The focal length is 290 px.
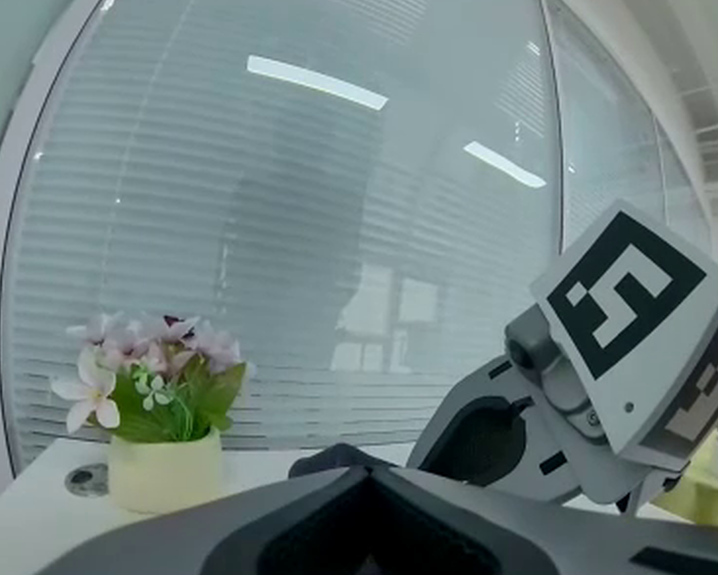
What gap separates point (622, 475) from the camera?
77 mm

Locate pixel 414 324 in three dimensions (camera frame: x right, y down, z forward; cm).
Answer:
(9.8, 6.5, 50.8)

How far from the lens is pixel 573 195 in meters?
0.68

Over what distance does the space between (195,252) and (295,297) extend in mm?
156

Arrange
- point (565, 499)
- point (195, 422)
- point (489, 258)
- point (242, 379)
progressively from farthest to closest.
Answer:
point (489, 258), point (242, 379), point (195, 422), point (565, 499)

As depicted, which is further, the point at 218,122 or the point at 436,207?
the point at 436,207

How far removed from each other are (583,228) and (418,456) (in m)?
0.83

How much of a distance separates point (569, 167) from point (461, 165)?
0.40 metres

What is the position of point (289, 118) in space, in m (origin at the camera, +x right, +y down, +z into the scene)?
(-0.109, -0.266, 0.435)

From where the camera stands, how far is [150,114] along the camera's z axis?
1.185ft

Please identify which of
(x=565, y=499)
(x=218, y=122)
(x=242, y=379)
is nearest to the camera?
(x=565, y=499)

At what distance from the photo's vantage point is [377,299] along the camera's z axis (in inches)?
19.02

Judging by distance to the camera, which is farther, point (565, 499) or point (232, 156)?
point (232, 156)

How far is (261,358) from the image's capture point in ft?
1.36

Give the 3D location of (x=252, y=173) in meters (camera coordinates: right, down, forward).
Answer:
(-0.156, -0.169, 0.416)

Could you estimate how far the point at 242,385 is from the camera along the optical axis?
0.30 metres

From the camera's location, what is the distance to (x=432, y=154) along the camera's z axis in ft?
1.73

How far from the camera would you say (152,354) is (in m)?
0.25

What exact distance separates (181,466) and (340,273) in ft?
1.09

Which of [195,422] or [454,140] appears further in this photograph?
[454,140]

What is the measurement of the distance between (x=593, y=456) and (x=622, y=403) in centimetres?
3.5

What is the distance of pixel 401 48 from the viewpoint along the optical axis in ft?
1.68

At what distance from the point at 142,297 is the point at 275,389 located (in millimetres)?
233
